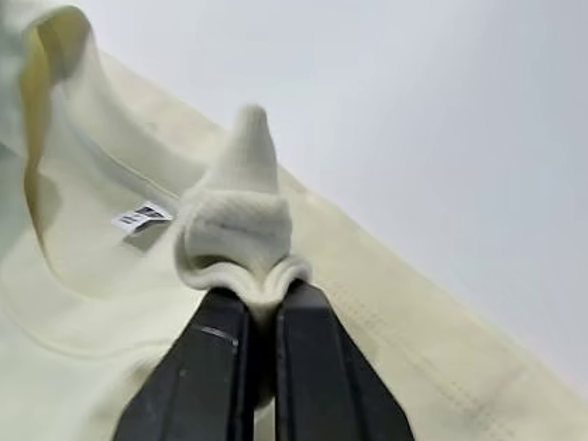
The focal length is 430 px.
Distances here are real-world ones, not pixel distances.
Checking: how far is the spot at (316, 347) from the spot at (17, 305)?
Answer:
It comes to 4.8 in.
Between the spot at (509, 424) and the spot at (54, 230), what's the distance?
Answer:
About 6.3 in, straight-line.
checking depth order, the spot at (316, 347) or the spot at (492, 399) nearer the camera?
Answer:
I'd say the spot at (316, 347).
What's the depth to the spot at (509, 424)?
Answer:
4.2 in or so.
